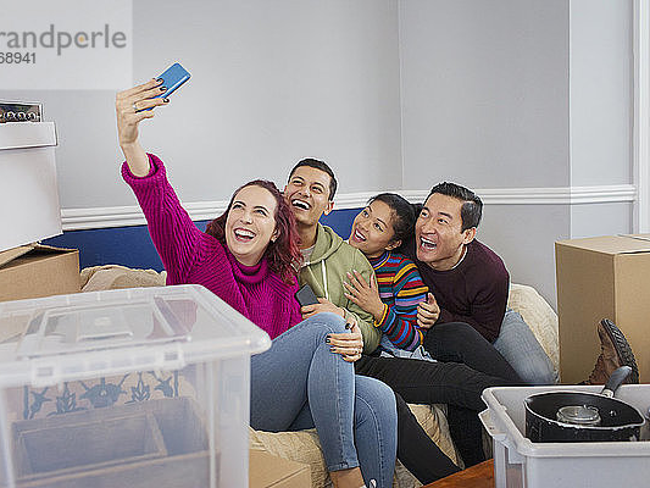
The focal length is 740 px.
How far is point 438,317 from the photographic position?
7.49 ft

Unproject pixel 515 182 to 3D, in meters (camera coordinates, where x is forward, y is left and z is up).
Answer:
(3.20, -0.82, 0.26)

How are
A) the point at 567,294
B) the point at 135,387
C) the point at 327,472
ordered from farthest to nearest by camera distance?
1. the point at 567,294
2. the point at 327,472
3. the point at 135,387

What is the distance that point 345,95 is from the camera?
3.24 meters

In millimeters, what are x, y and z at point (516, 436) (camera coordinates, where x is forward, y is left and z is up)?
(1055, -271, -272)

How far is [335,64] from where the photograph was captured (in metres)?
3.20

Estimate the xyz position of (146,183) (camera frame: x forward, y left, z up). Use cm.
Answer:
(174, 42, 14)

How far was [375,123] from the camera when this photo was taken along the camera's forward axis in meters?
3.35

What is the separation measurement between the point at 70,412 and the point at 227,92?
7.09ft

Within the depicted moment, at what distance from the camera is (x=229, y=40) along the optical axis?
9.44ft

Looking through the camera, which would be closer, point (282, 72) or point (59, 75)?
point (59, 75)

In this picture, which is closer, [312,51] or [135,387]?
[135,387]

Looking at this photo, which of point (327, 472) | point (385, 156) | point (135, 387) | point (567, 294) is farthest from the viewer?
point (385, 156)

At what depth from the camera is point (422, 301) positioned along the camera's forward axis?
7.50 ft

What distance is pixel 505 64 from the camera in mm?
3189

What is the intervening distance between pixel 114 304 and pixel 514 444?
0.60 m

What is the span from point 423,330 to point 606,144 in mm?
1390

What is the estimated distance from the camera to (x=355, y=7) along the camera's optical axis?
10.7ft

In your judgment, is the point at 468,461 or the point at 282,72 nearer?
the point at 468,461

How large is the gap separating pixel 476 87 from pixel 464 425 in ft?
5.59

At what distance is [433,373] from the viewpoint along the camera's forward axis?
2.10m

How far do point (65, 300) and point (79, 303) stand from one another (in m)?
0.02

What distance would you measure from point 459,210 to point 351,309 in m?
0.47
